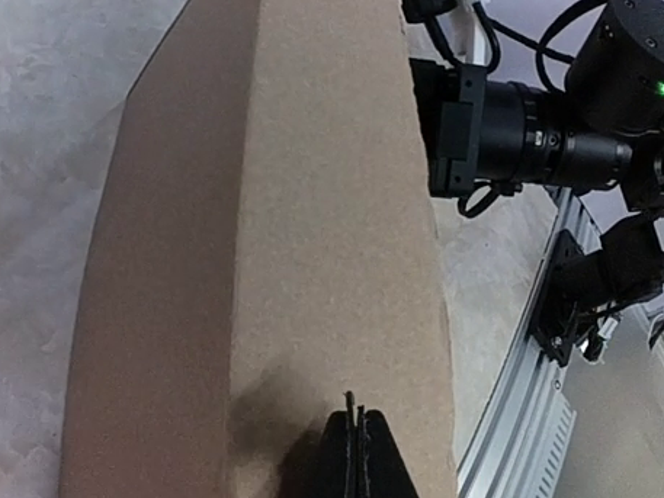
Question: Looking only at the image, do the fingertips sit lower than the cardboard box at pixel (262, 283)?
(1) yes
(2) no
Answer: (1)

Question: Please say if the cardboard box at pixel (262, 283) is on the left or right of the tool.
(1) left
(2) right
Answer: (1)

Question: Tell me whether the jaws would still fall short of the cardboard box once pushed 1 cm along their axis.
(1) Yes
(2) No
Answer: (1)

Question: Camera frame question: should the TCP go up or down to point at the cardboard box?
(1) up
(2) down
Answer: (1)

